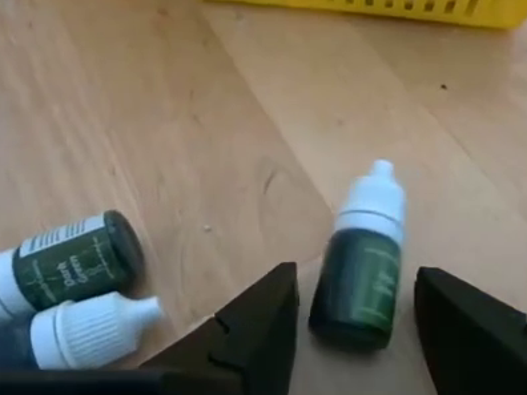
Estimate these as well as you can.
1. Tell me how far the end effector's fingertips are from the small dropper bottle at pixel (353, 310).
1.9 centimetres
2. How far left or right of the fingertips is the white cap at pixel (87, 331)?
5.8 centimetres left
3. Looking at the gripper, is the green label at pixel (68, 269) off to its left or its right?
left
